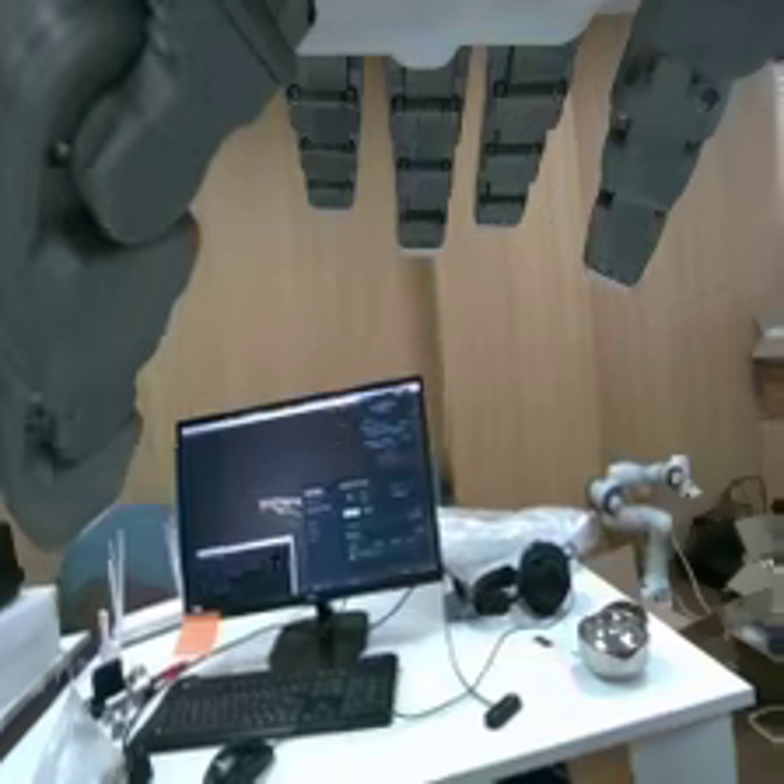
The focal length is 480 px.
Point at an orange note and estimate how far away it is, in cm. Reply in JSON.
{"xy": [201, 631], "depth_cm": 98.5}
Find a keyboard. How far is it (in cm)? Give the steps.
Position in the image: (225, 708)
Edges: (156, 716), (392, 689)
Size in the image = √((392 - 156)² + (716 - 689)²) = 238 px
Physical size ≈ 43.0 cm
Distance from the camera = focal length × physical size / size in the image = 480 × 43.0 / 238 = 86.7 cm
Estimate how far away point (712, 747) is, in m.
0.711
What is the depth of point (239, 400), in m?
2.779
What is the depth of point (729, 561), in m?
2.599
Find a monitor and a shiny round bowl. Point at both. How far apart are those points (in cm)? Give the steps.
Monitor: pixel (320, 498), depth ≈ 102.6 cm
Shiny round bowl: pixel (614, 642), depth ≈ 78.1 cm
Gap across the image ≈ 53.8 cm
Depth gap = 102.6 - 78.1 = 24.5 cm
Straight-line distance = √(gap across the image² + depth gap²) = √(53.8² + 24.5²) = 59.1 cm
